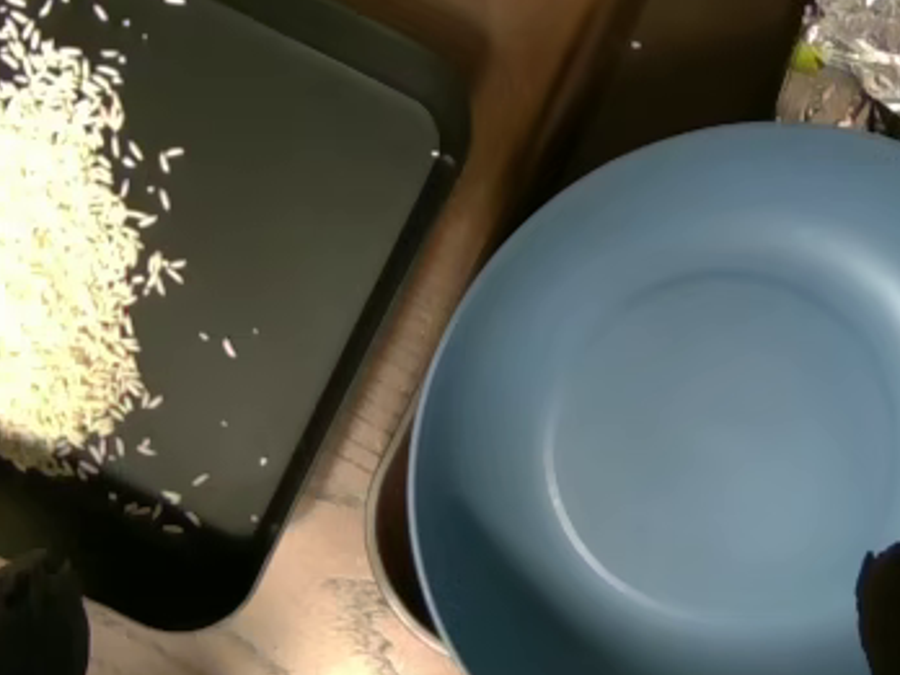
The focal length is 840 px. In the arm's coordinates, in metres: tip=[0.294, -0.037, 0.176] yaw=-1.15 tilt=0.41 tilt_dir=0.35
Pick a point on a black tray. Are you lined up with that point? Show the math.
Black tray: pixel (309, 104)
Where the gripper would land: (448, 395)
Offset right in the image ≈ -0.045 m
Offset up in the image ≈ 0.087 m
Image right, in the arm's axes = (cos(yaw), sin(yaw)) = (cos(-1.15), sin(-1.15)) = (0.408, -0.913)
Image up, in the arm's axes = (-sin(yaw), cos(yaw)) = (0.913, 0.408)
Move = offset right * image right + offset up * image up = -0.045 * (0.408, -0.913) + 0.087 * (0.913, 0.408) = (0.061, 0.077) m
Target = tip + move = (0.294, -0.037) + (0.061, 0.077) = (0.355, 0.040) m
Distance to move = sqrt(0.061^2 + 0.077^2) = 0.098 m
Lined up (within 0.02 m)? 0.098 >= 0.02, so no
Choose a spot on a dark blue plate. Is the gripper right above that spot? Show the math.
Dark blue plate: pixel (766, 381)
Where the gripper would land: (448, 395)
Offset right in the image ≈ 0.106 m
Offset up in the image ≈ -0.001 m
Image right, in the arm's axes = (cos(yaw), sin(yaw)) = (cos(-1.15), sin(-1.15)) = (0.408, -0.913)
Image up, in the arm's axes = (-sin(yaw), cos(yaw)) = (0.913, 0.408)
Move = offset right * image right + offset up * image up = 0.106 * (0.408, -0.913) + (-0.001) * (0.913, 0.408) = (0.042, -0.097) m
Target = tip + move = (0.294, -0.037) + (0.042, -0.097) = (0.336, -0.134) m
Distance to move = sqrt(0.042^2 + (-0.097)^2) = 0.106 m
Lined up (within 0.02 m)? 0.106 >= 0.02, so no
